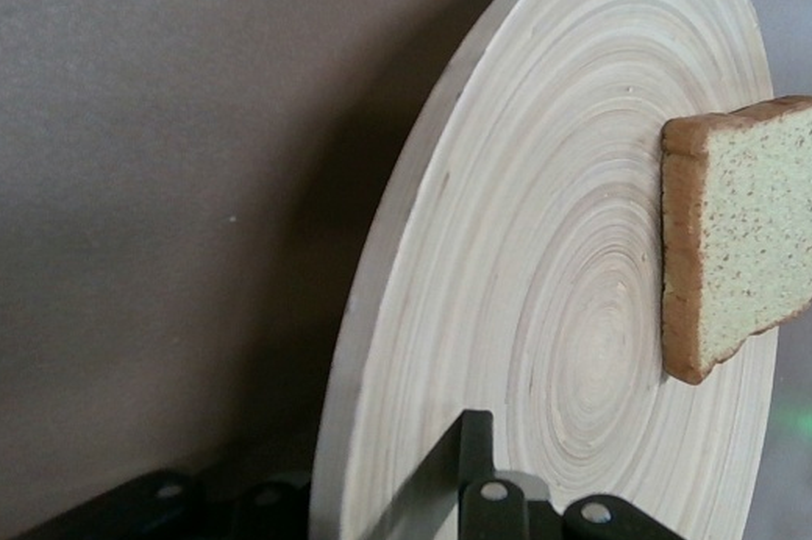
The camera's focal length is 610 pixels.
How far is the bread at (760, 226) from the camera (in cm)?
28.4
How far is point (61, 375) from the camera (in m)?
0.102
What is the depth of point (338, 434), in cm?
9.6
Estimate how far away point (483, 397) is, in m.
0.163
